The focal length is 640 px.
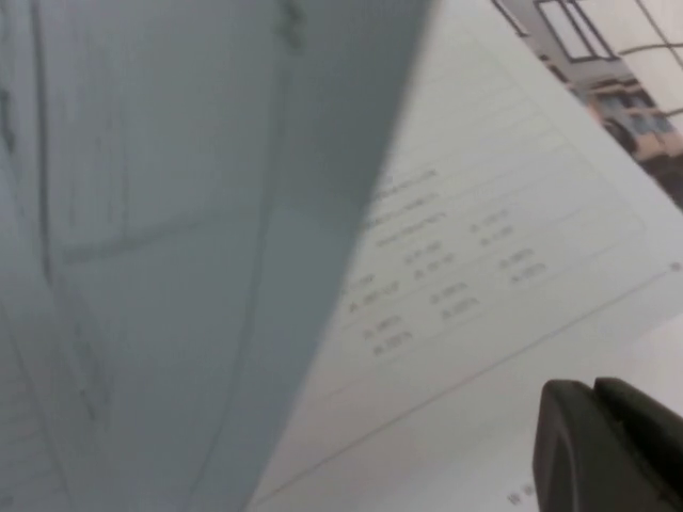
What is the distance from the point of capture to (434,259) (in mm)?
265

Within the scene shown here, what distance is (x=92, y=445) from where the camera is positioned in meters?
0.226

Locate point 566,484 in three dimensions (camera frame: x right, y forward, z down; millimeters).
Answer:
(33, 94, 32)

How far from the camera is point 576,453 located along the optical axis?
86 millimetres

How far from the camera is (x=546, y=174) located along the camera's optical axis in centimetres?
29.4

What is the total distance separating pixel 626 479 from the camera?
3.09 inches

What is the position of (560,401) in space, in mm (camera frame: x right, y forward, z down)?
(35, 101, 21)

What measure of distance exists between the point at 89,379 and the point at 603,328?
19.9 centimetres

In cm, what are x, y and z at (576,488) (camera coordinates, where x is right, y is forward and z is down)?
(2.9, 7.9, 2.7)

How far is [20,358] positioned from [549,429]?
0.203m

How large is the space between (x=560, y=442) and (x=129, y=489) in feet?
0.552

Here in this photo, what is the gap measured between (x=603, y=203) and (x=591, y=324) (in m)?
0.062

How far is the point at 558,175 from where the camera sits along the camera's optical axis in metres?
0.295

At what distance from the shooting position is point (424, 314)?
0.252 meters

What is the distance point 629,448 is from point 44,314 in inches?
8.80

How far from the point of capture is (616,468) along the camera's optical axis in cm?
8.1

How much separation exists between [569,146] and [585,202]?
0.105 feet

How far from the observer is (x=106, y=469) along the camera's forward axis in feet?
0.729
